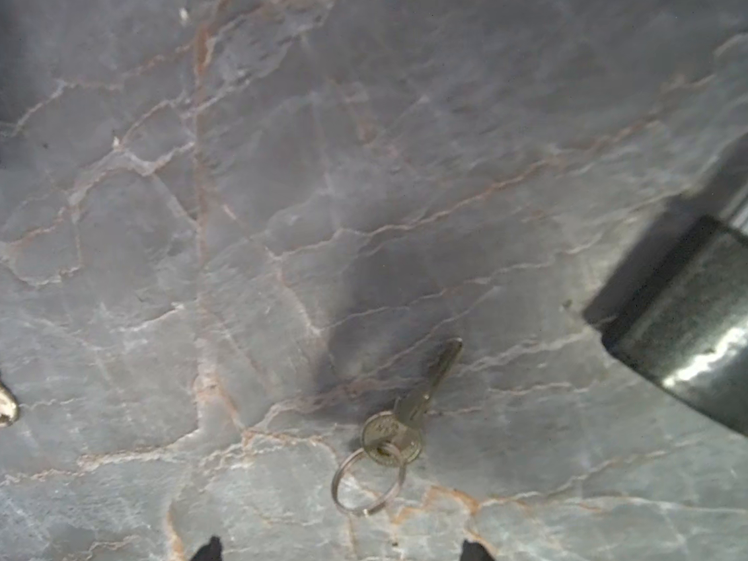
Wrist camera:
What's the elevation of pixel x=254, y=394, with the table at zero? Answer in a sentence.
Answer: Measured up from the table, pixel x=254, y=394 is at 0.0 cm.
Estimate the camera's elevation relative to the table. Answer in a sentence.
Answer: The camera is 9.9 cm above the table.
